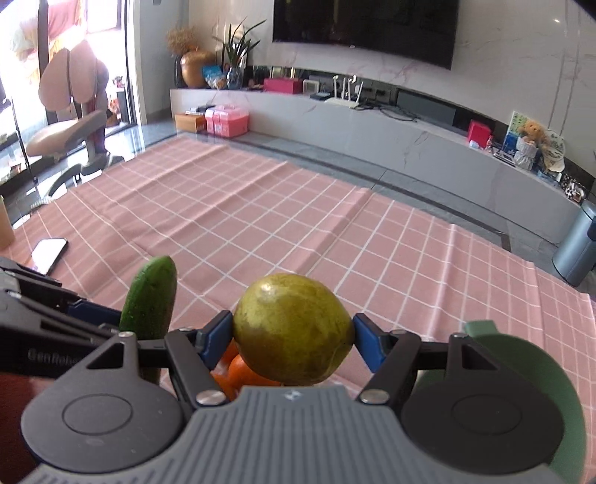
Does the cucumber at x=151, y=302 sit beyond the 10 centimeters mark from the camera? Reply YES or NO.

YES

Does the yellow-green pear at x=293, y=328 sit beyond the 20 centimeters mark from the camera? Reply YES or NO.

NO

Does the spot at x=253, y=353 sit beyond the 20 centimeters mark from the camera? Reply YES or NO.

NO

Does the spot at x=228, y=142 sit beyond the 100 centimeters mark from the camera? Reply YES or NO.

YES

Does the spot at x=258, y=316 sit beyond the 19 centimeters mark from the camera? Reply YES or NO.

NO

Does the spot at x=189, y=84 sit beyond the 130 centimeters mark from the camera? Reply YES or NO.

YES

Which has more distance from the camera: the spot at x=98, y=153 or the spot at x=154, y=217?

the spot at x=98, y=153

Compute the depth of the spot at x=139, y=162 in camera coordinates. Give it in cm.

54.7 centimeters

